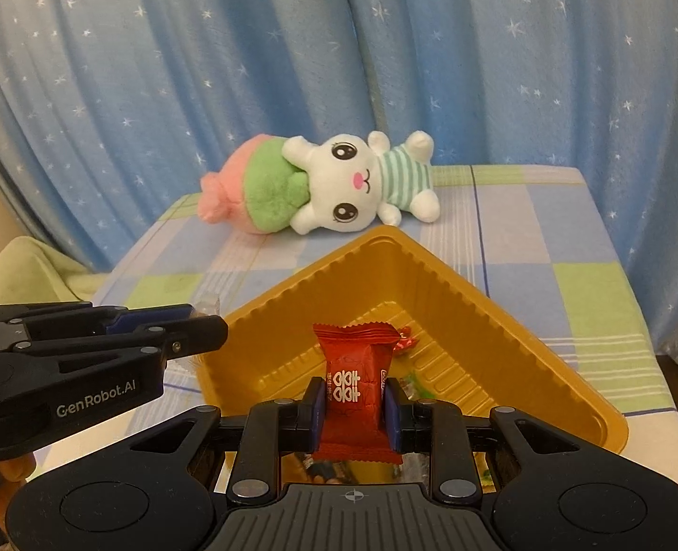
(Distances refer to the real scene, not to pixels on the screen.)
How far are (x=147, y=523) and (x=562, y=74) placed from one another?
1.998ft

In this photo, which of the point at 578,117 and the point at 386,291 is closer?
the point at 386,291

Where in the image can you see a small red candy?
(405, 342)

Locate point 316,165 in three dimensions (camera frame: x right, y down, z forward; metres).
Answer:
(-0.028, -0.132, 0.411)

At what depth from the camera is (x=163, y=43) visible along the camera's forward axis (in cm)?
53.2

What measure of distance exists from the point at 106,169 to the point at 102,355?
93.1 centimetres

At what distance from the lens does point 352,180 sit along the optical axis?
0.40 m

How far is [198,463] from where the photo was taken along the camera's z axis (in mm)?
65

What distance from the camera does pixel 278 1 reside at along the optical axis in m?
0.41

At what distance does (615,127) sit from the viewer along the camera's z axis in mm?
460

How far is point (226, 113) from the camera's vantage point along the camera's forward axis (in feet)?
2.09

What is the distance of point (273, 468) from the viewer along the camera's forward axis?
62mm

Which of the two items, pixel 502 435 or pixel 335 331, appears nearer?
pixel 502 435

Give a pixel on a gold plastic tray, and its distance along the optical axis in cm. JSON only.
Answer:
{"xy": [496, 315], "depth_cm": 22.3}

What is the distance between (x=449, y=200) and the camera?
45.3 cm

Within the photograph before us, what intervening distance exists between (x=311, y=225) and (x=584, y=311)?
33.0 cm

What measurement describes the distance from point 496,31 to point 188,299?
589 mm

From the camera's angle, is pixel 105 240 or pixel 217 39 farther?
pixel 105 240

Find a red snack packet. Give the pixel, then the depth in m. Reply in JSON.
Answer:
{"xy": [357, 386], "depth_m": 0.132}

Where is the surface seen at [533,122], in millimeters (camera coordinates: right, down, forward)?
(303, -249, 465)
